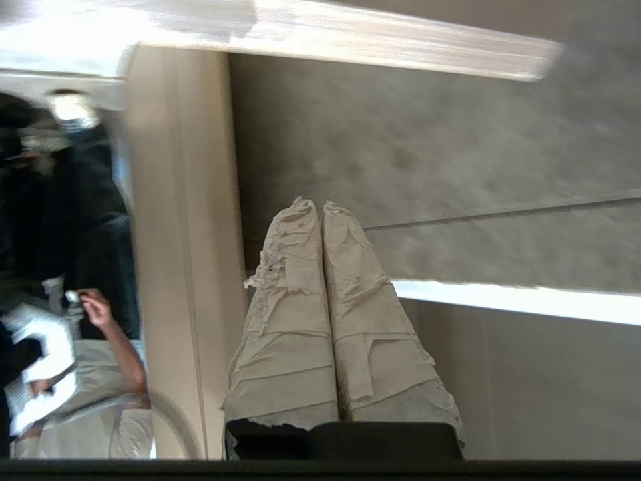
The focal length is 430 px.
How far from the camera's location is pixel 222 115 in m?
0.674

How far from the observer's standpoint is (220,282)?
65.2 cm

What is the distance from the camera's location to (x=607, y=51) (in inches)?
10.79

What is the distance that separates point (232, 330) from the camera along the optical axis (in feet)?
2.124

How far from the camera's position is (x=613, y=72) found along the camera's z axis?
0.273m
